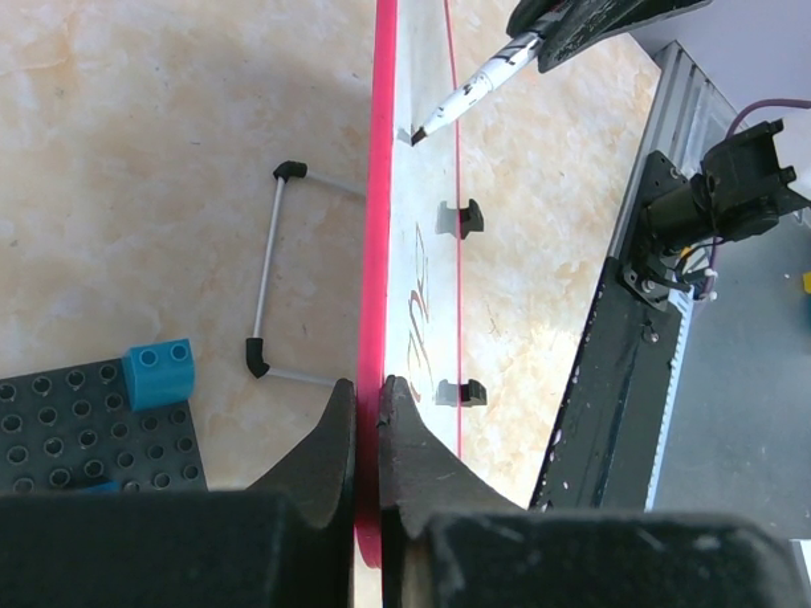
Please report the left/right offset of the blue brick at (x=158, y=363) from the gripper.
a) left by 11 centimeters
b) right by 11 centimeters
a)
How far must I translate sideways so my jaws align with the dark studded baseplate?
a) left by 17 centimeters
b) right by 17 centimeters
a)
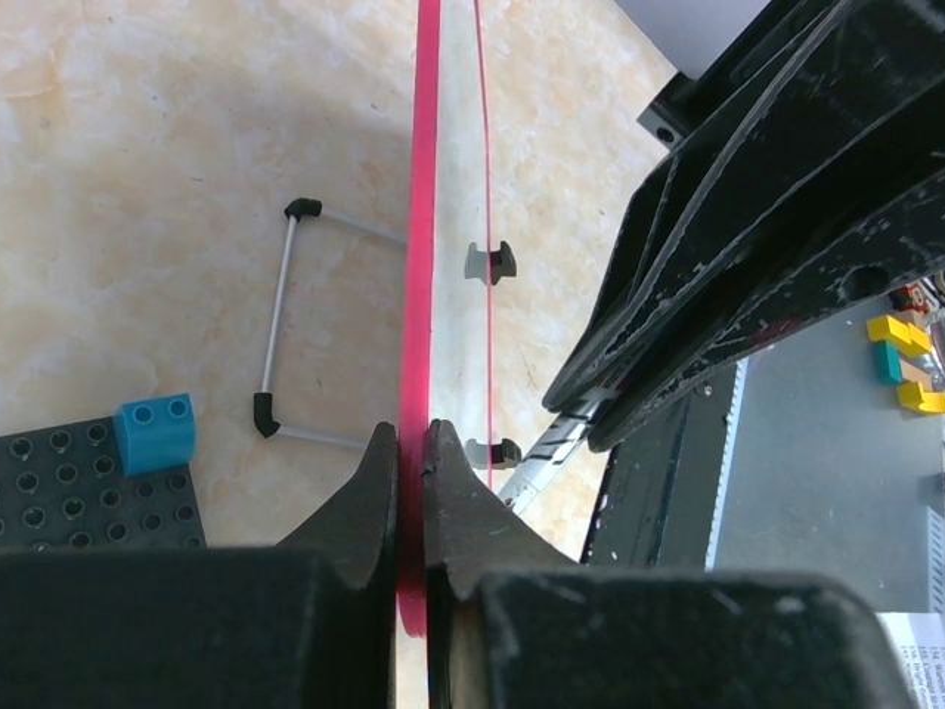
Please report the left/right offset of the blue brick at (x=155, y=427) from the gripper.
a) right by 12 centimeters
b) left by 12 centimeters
b)
